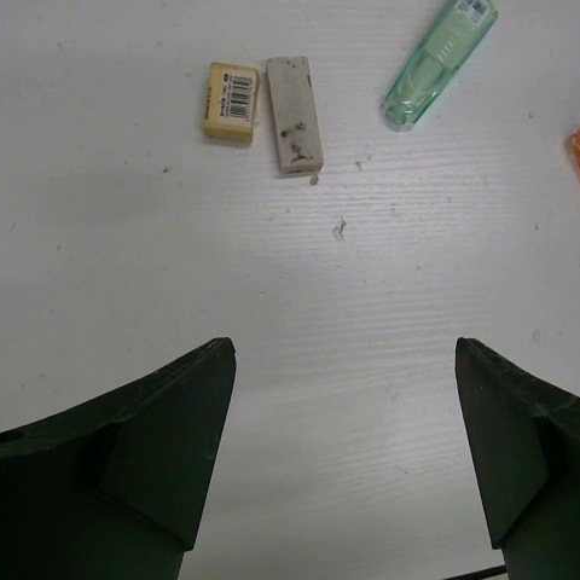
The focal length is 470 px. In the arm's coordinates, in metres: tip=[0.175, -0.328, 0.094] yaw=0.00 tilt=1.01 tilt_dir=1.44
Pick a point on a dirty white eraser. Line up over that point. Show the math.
Dirty white eraser: pixel (299, 139)
Going straight down, the gripper lands at: (312, 347)
Gap right in the picture ≈ -0.009 m
Gap up in the picture ≈ 0.099 m
Picture right, in the arm's axes = (cos(yaw), sin(yaw)) = (cos(0.00), sin(0.00)) = (1.000, 0.000)
Picture up, in the arm's axes = (-sin(yaw), cos(yaw)) = (0.000, 1.000)
Move = gap right × picture right + gap up × picture up = -0.009 × (1.000, 0.000) + 0.099 × (0.000, 1.000) = (-0.009, 0.099) m
Target = tip + move = (0.175, -0.328) + (-0.009, 0.099) = (0.166, -0.229) m
Length of the move = √((-0.009)² + 0.099²) = 0.099 m
Already lined up (within 0.02 m)? 0.099 ≥ 0.02, so no
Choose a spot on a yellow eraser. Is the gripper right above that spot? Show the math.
Yellow eraser: pixel (231, 102)
Going straight down, the gripper lands at: (312, 347)
Gap right in the picture ≈ -0.040 m
Gap up in the picture ≈ 0.114 m
Picture right, in the arm's axes = (cos(yaw), sin(yaw)) = (cos(0.00), sin(0.00)) = (1.000, 0.000)
Picture up, in the arm's axes = (-sin(yaw), cos(yaw)) = (0.000, 1.000)
Move = gap right × picture right + gap up × picture up = -0.040 × (1.000, 0.000) + 0.114 × (0.000, 1.000) = (-0.040, 0.114) m
Target = tip + move = (0.175, -0.328) + (-0.040, 0.114) = (0.135, -0.214) m
Length of the move = √((-0.040)² + 0.114²) = 0.121 m
Lined up (within 0.02 m)? 0.121 ≥ 0.02, so no
